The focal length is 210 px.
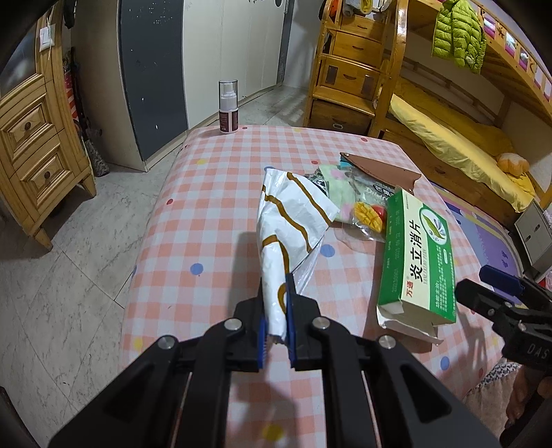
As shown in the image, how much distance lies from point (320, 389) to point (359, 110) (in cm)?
137.7

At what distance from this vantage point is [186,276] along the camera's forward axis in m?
0.17

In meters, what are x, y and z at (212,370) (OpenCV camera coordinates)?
(-0.018, 0.040, 0.050)

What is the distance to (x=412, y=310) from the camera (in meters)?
0.14

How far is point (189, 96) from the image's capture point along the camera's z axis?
3.168 feet

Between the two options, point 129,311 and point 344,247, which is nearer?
point 129,311

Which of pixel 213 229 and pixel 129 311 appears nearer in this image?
pixel 129 311

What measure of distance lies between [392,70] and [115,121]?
1.47 metres

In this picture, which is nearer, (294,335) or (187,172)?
(294,335)

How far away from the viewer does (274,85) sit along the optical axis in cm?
201.4

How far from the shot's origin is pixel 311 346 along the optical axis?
6.6 cm

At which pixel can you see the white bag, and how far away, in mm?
(293, 221), 134 mm

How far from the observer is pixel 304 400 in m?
0.12

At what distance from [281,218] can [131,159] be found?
44.56 inches

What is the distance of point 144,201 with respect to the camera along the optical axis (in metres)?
0.80

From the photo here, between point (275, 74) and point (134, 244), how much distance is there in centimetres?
224.8

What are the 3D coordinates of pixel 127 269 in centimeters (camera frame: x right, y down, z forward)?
(-51.4, 12.6, 60.4)

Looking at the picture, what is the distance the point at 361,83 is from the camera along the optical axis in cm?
116.7
